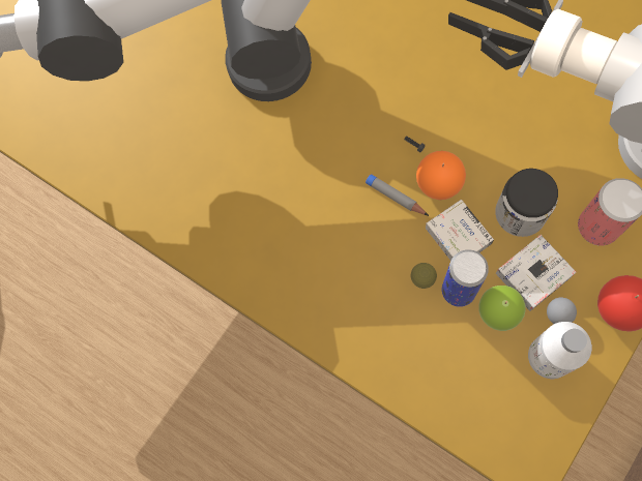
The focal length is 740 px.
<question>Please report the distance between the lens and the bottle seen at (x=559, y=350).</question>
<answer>roughly 0.983 m</answer>
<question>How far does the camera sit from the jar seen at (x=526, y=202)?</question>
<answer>roughly 1.072 m</answer>
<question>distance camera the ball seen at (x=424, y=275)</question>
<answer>roughly 1.110 m</answer>
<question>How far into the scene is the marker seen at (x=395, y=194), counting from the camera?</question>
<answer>roughly 1.176 m</answer>
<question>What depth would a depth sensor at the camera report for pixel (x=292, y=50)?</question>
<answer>roughly 1.143 m</answer>
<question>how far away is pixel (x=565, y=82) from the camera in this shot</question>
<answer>roughly 1.234 m</answer>
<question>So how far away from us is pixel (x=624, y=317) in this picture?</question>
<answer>roughly 1.045 m</answer>
